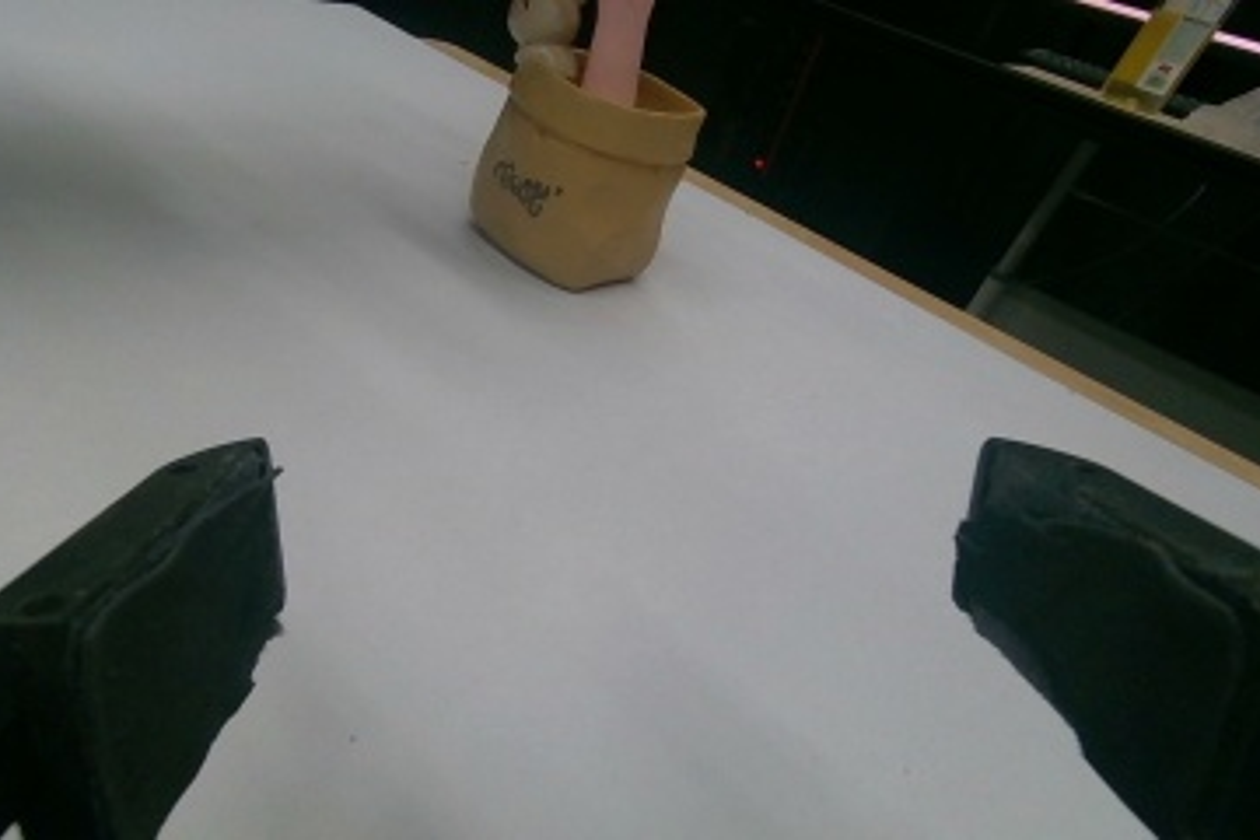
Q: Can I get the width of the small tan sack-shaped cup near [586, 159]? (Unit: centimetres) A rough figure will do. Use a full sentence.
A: A grasp on the small tan sack-shaped cup near [586, 159] requires a jaw opening of about 8 cm.
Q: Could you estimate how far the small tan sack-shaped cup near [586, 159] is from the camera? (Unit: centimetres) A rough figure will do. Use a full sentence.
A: The z-distance from the camera to the small tan sack-shaped cup near [586, 159] is 29 cm.
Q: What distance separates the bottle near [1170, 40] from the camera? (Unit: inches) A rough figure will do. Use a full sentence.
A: The range from the camera to the bottle near [1170, 40] is 40 in.
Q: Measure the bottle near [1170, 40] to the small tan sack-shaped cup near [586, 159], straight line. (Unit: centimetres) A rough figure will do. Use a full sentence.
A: The distance of the bottle near [1170, 40] from the small tan sack-shaped cup near [586, 159] is about 117 cm.
